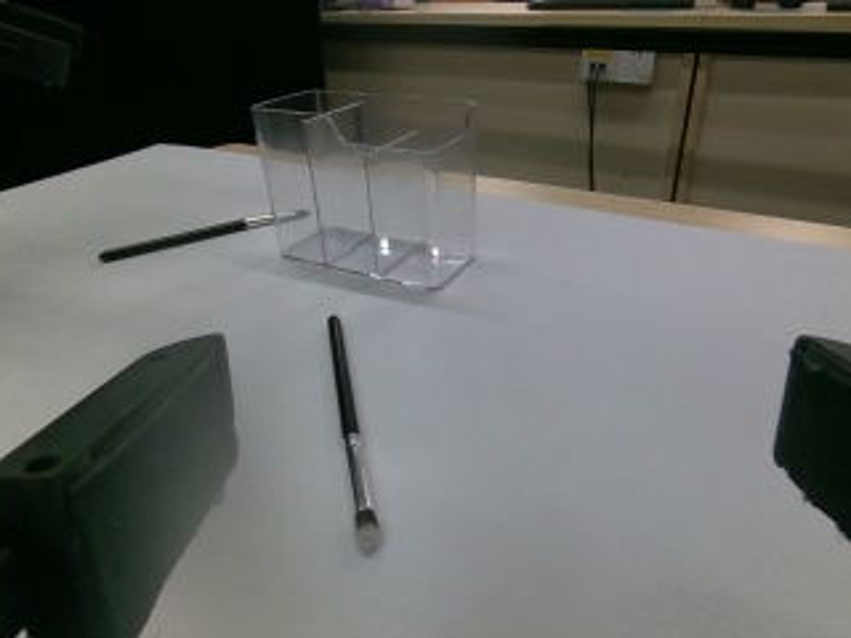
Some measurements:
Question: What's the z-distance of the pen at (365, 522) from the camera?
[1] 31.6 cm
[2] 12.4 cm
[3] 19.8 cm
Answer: 3

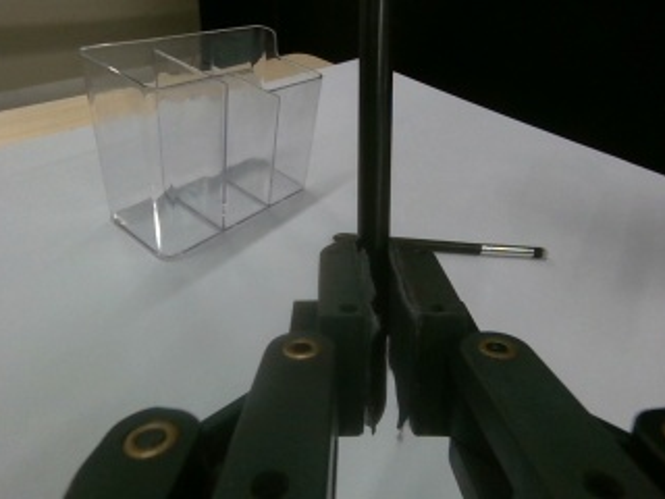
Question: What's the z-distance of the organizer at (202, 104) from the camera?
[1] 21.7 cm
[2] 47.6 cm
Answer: 1

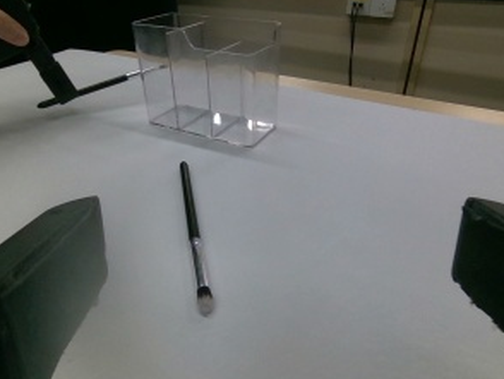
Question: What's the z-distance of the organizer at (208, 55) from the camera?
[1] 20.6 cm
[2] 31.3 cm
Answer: 2

